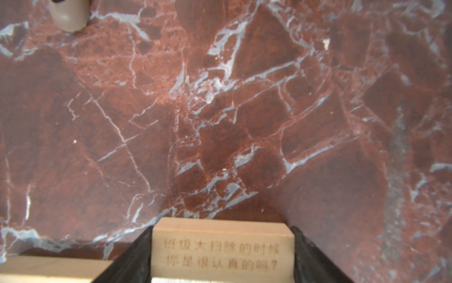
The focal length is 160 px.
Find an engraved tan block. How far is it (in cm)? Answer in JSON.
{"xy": [226, 251], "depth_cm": 8.3}
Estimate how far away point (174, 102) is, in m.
0.10
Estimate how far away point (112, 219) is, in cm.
9.9
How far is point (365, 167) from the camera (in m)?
0.10
